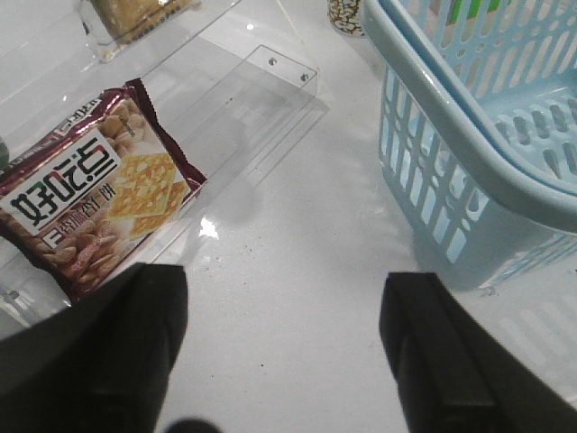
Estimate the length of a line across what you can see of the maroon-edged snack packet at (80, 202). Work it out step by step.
Actual size ≈ 13.6 cm
Opposite edges: (21, 249), (169, 135)
Size in pixels = √((169 - 21)² + (249 - 135)²) = 187 px
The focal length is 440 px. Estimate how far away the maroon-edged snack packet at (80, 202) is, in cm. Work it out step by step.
Distance from the camera = focal length × actual size / size in pixels = 440 × 13.6 / 187 = 32.0 cm
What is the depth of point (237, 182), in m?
0.44
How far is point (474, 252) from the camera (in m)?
0.31
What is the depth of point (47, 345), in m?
0.07
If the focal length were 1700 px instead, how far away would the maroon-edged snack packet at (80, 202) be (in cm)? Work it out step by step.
Distance from the camera = focal length × actual size / size in pixels = 1700 × 13.6 / 187 = 123.6 cm
